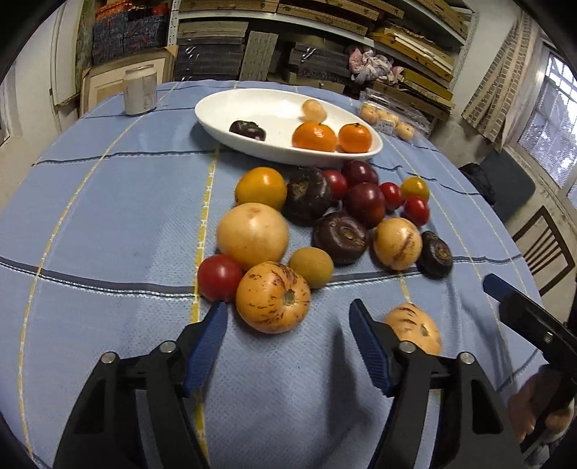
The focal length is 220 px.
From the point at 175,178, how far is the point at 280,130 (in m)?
0.168

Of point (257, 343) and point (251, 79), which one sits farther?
point (251, 79)

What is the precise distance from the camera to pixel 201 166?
0.669ft

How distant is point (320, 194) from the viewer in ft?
0.533

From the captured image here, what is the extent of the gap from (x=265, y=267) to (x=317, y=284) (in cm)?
4.0

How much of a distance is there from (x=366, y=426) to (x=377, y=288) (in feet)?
0.334

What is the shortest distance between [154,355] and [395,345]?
95mm

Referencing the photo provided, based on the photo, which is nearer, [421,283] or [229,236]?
[229,236]

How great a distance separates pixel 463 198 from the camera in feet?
1.052

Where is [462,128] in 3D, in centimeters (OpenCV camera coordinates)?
(128.6, -87.1, 110.4)

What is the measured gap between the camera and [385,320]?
0.389 ft

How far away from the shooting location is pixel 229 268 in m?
0.118

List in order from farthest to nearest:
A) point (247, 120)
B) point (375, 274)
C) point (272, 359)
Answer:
1. point (247, 120)
2. point (375, 274)
3. point (272, 359)

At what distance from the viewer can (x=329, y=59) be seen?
3.137ft

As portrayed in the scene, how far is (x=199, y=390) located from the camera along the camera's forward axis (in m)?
0.094

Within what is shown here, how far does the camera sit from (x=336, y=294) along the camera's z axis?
5.89 inches

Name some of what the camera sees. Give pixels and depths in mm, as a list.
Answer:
- dark fruit (248, 130): 205 mm
- pale fruit (314, 110): 299 mm
- striped yellow melon (273, 302): 103 mm
- metal can (140, 90): 238 mm
- blue tablecloth (108, 217): 143 mm
- white oval plate (231, 108): 284 mm

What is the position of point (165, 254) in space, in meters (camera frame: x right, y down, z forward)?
(-0.087, 0.006, 0.138)
